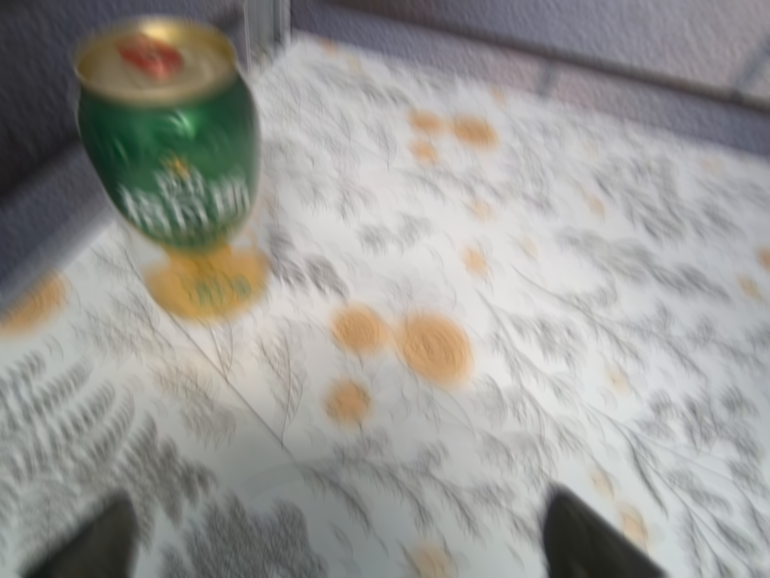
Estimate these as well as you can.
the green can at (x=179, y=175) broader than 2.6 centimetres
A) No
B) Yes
B)
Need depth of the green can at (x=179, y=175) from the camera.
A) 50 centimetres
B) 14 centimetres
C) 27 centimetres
B)
